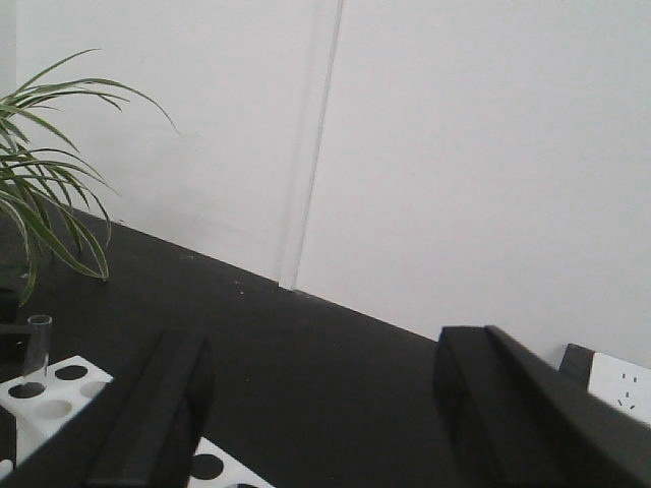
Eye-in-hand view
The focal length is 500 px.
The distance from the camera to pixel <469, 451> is 0.093 m.
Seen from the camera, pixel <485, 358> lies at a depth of 0.107 m.
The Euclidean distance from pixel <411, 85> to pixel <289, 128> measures 0.209 m.
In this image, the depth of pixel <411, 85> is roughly 0.718 m.
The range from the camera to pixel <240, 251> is 0.898 m.
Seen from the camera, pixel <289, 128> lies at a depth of 0.813 m.
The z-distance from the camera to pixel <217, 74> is 0.856 m.
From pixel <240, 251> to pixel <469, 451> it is 0.825 m.
